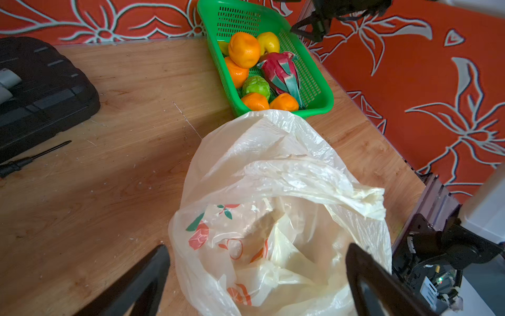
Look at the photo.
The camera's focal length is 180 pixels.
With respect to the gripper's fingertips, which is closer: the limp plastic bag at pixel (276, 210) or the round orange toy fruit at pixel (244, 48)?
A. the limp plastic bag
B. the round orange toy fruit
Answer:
A.
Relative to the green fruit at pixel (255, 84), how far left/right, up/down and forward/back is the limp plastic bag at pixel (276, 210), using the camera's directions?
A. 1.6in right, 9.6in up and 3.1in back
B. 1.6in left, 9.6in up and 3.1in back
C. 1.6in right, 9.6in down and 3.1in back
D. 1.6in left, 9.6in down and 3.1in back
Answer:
C.
